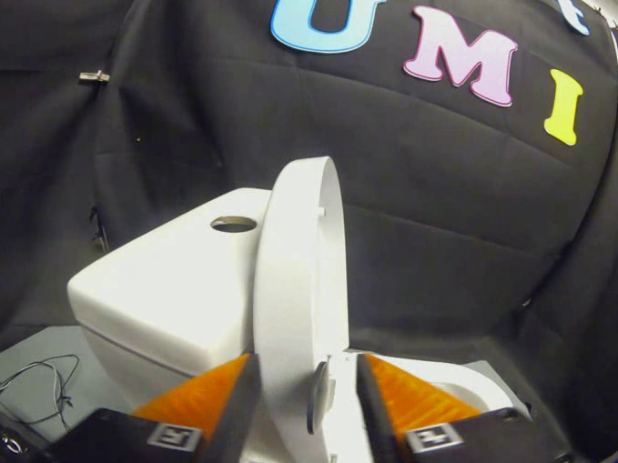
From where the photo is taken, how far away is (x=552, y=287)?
0.85 m

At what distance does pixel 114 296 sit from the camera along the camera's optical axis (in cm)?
16.5

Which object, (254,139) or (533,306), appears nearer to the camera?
(254,139)

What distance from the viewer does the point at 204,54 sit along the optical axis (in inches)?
28.24

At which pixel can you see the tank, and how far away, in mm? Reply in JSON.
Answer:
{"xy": [170, 296], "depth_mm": 175}

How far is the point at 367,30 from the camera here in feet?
2.16

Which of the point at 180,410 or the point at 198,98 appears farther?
the point at 198,98

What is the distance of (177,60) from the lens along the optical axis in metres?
0.73

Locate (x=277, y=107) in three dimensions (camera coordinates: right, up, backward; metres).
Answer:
(-0.090, 0.397, -0.766)

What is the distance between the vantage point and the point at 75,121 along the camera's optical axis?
72.1 centimetres

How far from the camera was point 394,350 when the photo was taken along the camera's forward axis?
1026mm

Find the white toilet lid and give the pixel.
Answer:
[299,278]

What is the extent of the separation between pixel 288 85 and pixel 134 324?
79.5 cm

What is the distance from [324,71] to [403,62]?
0.23 meters

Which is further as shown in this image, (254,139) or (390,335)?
(390,335)

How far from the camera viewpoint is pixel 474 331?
99.4cm

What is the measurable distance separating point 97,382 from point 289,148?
0.91m

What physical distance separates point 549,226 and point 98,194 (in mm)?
1614

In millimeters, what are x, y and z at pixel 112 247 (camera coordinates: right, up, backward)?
(-767, -70, -982)
